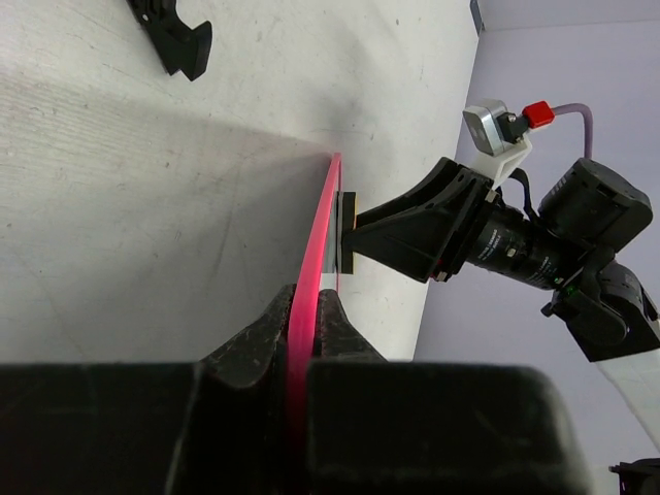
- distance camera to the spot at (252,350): 0.089 m
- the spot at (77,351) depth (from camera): 0.215 m
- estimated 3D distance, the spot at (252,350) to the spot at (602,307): 0.348 m
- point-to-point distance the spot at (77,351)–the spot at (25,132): 0.113 m
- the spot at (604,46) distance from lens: 0.738 m
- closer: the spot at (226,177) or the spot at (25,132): the spot at (25,132)
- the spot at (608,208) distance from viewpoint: 0.321 m
